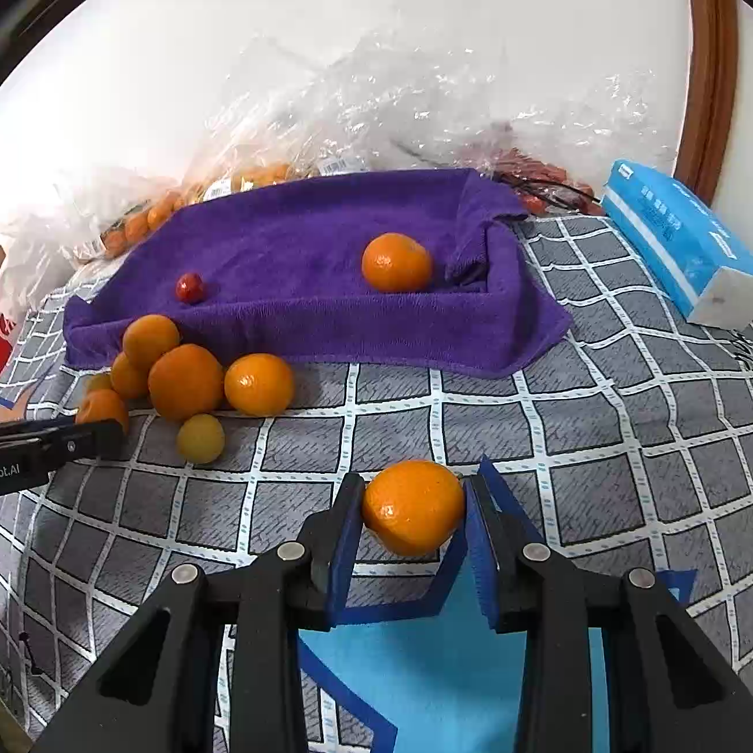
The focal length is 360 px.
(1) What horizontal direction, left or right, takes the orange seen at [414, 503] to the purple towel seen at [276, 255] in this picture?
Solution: left
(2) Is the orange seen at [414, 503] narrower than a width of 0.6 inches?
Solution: nope
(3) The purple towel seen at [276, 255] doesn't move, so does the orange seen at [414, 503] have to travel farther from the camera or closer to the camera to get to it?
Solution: farther
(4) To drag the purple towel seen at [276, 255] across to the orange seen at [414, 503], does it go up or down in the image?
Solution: down
